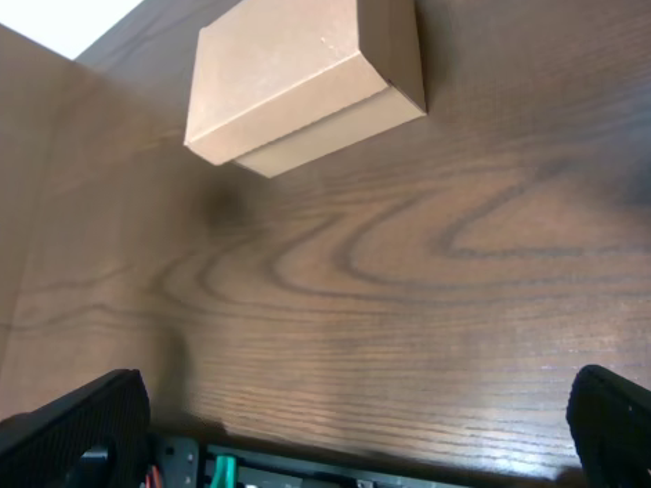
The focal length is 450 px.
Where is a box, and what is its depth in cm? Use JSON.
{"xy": [307, 78], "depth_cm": 32.8}
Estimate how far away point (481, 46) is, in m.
0.369
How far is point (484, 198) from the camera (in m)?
0.336
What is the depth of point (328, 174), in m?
0.438
